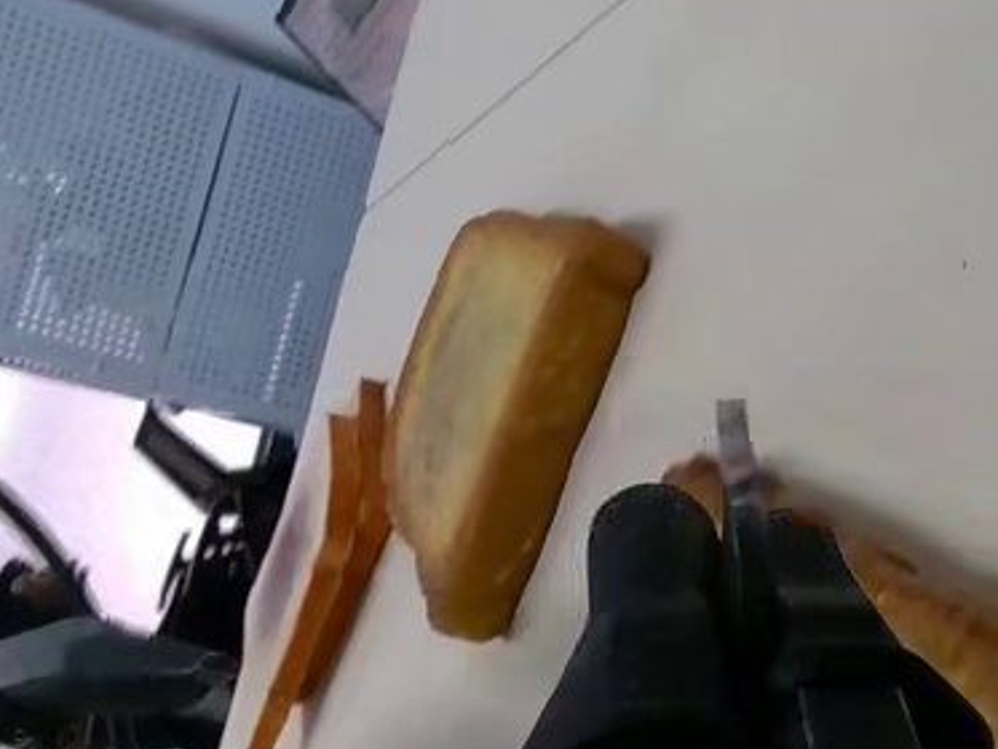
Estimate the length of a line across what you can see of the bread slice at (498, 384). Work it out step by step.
True size ≈ 11.2 cm
Endpoints: (422, 583), (564, 216)
Size in pixels = √((564 - 422)² + (583 - 216)²) = 394 px
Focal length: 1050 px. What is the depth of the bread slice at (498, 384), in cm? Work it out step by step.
Depth = focal length · true size / size in pixels = 1050 · 11.2 / 394 = 29.8 cm
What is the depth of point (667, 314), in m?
0.280
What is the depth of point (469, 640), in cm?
31.0
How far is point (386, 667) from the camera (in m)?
0.410
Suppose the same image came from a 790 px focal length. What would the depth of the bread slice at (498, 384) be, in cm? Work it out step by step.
Depth = focal length · true size / size in pixels = 790 · 11.2 / 394 = 22.5 cm
